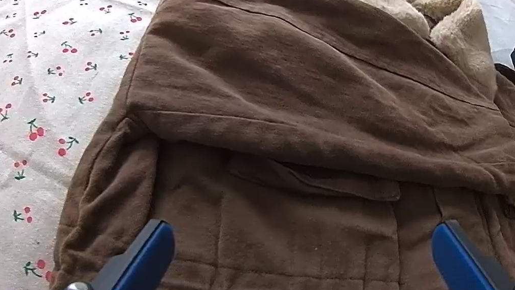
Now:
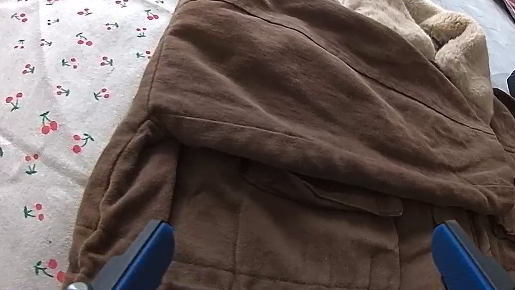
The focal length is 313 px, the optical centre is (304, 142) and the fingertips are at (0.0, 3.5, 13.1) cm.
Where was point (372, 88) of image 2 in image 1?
[360, 69]
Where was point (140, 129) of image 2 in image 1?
[119, 127]
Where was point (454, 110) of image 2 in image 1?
[453, 88]
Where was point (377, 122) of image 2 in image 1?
[366, 103]
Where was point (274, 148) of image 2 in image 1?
[253, 136]
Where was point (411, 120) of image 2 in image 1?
[405, 99]
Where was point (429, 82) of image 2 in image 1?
[424, 59]
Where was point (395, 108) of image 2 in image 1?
[387, 88]
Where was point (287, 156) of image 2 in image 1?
[268, 144]
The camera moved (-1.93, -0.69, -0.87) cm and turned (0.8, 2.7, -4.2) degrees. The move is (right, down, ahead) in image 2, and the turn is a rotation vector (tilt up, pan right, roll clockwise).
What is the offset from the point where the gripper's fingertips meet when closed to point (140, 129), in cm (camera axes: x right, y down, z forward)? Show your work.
Same point in image 1: (119, 127)
Lens distortion: too large to triangulate
Depth by eye ≈ 15.8 cm
Right of the camera ≈ -9.1 cm
Down from the camera ≈ -0.7 cm
Offset = (right, down, depth) − fingertips = (-9.1, -0.7, 15.8) − (0.0, 3.5, 13.1) = (-9.1, -4.2, 2.7) cm
Between the fingers? no
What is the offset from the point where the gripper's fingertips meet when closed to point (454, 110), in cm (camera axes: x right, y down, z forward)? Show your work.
Same point in image 1: (453, 88)
Lens distortion: noticeable, but triangulation still works here
With the camera's turn undone = (453, 88) rotated by (-0.8, -2.7, 4.2) degrees = (438, 104)
Parallax in x = 438 − 454 = -16 px
Pixels from centre = 438 − 304 = 134 px
Depth = (focal length × move right − pixels from centre × move ahead) ÷ parallax = (313 × (-1.93) − 134 × (-0.87)) ÷ (-16) = (-604.09 − (-116.58)) ÷ (-16) = -487.51 ÷ (-16) = 30.5 cm
Right of the camera ≈ 16.0 cm
Down from the camera ≈ -3.3 cm
Offset = (right, down, depth) − fingertips = (16.0, -3.3, 30.5) − (0.0, 3.5, 13.1) = (16.0, -6.8, 17.4) cm
Between the fingers? no
